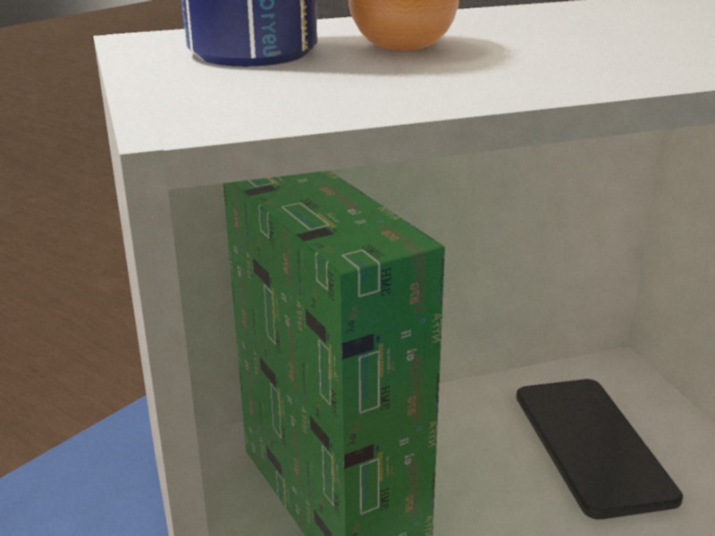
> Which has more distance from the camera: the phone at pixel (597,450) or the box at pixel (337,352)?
the phone
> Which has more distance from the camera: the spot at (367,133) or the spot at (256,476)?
the spot at (256,476)
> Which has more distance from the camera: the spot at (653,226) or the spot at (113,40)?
the spot at (653,226)
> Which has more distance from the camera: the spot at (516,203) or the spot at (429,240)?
the spot at (516,203)
